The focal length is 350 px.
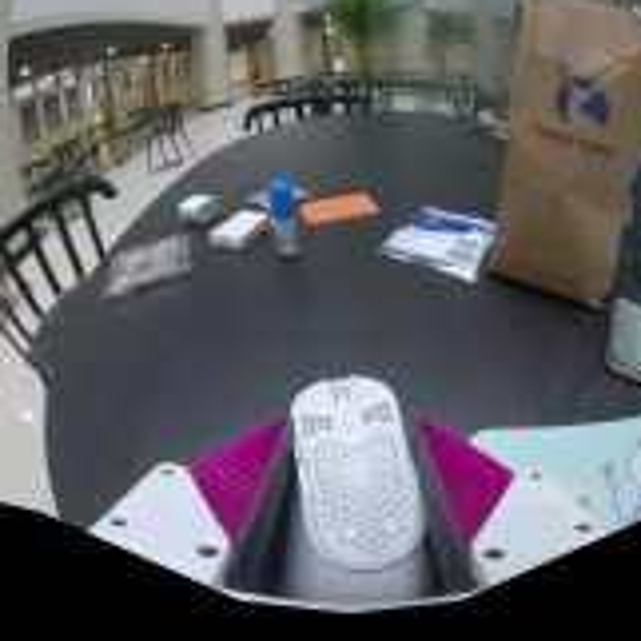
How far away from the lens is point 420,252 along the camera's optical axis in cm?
35.2

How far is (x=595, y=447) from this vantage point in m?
0.165

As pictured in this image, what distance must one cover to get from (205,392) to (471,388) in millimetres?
194

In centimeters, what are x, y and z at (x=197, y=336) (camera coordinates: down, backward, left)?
(1.5, -29.5, 10.9)

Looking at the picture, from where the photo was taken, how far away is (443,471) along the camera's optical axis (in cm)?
11.1

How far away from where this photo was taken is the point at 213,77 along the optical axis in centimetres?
560.0

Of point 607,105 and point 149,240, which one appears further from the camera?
point 149,240

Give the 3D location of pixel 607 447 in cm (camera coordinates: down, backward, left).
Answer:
(9.2, -16.2, -19.0)

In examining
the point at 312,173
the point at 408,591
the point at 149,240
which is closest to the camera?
the point at 408,591

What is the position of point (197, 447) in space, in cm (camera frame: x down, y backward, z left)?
(8.6, -21.3, 8.4)

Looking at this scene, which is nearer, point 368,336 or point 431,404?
point 431,404

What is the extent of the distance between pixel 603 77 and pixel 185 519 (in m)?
0.338

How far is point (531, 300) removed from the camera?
11.15 inches

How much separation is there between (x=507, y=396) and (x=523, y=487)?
0.143m

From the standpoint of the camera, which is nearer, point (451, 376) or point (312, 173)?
point (451, 376)

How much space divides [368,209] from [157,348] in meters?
0.314

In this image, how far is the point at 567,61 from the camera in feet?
0.491

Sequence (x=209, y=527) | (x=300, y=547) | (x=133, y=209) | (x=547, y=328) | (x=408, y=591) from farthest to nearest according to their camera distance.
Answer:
(x=133, y=209)
(x=547, y=328)
(x=300, y=547)
(x=408, y=591)
(x=209, y=527)

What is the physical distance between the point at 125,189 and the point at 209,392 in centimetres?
424.8

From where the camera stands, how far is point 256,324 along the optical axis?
30.0 centimetres

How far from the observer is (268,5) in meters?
4.797

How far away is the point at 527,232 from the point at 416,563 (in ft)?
0.895

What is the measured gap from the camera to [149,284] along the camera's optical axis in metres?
0.360
